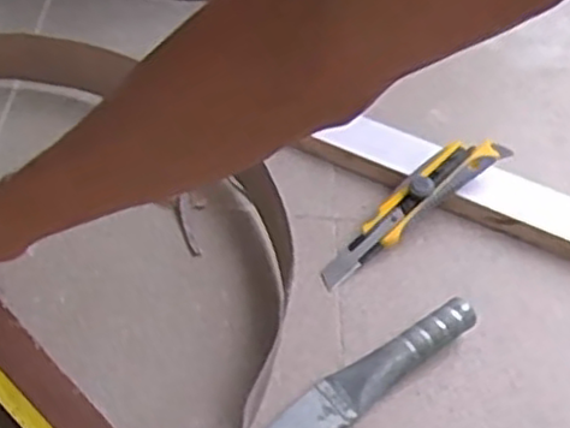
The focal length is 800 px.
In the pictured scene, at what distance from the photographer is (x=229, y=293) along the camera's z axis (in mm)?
609

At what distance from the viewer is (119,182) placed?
17.16 inches

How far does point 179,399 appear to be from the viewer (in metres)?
0.54

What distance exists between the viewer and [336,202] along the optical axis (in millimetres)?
693

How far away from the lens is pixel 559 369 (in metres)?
0.60

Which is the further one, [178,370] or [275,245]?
[275,245]

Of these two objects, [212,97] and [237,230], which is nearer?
[212,97]

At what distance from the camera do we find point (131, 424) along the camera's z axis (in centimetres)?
52.5

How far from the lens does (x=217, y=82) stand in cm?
36.9

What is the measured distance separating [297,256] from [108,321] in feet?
0.53

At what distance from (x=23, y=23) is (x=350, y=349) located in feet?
1.62

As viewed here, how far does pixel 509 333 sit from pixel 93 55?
42.5cm

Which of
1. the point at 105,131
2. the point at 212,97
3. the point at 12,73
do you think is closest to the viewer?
the point at 212,97

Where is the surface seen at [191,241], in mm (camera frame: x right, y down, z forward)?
(-75, 22, 642)

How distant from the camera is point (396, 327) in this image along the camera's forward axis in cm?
60.7

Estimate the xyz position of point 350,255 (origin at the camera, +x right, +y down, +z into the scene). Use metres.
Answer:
(0.052, 0.033, 0.645)

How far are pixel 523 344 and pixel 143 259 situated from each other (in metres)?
0.30

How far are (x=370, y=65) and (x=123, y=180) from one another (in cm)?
16.9

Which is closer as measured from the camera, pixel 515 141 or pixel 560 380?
pixel 560 380

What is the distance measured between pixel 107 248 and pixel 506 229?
13.24 inches

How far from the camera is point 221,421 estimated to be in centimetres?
53.6

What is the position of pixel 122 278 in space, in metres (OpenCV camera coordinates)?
(-0.127, 0.050, 0.614)

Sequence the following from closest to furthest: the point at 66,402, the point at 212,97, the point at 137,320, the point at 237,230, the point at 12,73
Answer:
the point at 212,97
the point at 66,402
the point at 137,320
the point at 237,230
the point at 12,73
